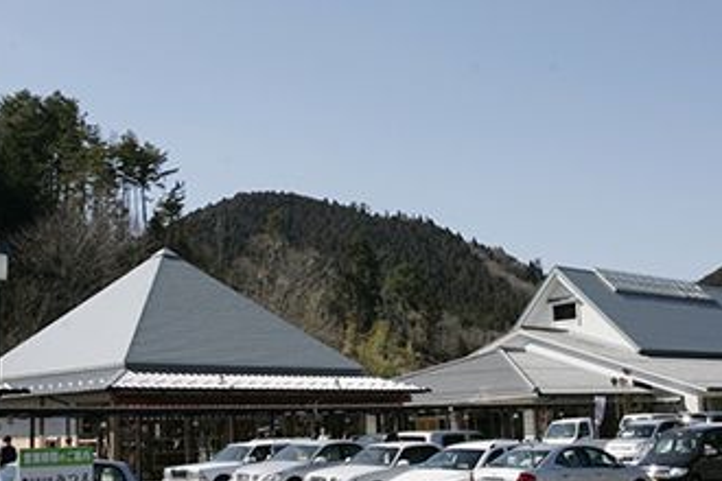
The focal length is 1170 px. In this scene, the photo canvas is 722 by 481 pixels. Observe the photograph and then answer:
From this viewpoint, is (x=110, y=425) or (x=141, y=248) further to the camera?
(x=141, y=248)

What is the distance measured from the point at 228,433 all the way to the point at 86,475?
28.2 metres

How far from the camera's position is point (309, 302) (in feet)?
248

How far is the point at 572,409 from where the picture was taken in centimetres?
5398

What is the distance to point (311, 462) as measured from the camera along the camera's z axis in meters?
28.9

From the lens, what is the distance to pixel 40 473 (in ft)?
42.8

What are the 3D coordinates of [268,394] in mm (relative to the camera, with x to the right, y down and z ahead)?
(-3429, 5690, 42881)

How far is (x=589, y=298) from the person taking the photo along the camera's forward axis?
6628 centimetres

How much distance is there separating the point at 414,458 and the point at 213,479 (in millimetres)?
5697

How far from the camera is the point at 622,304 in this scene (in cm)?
6782

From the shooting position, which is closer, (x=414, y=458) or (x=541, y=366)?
(x=414, y=458)

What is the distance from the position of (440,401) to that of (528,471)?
31112 mm

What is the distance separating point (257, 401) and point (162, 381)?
12.2 ft

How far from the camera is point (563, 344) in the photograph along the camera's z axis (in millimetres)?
61779

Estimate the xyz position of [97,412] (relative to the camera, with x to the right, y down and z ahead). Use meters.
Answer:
(-8.38, 5.46, 36.88)

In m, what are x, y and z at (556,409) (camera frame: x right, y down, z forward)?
(9.00, 7.81, 53.75)

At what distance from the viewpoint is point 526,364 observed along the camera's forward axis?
56972 millimetres

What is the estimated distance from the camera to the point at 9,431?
3788 cm

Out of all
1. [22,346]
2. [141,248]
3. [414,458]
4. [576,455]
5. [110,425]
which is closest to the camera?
[576,455]

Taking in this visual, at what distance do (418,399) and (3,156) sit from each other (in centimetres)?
3542

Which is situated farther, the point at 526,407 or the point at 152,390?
the point at 526,407

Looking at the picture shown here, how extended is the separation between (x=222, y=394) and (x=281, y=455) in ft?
37.0

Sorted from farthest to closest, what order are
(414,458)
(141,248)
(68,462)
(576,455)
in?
1. (141,248)
2. (414,458)
3. (576,455)
4. (68,462)
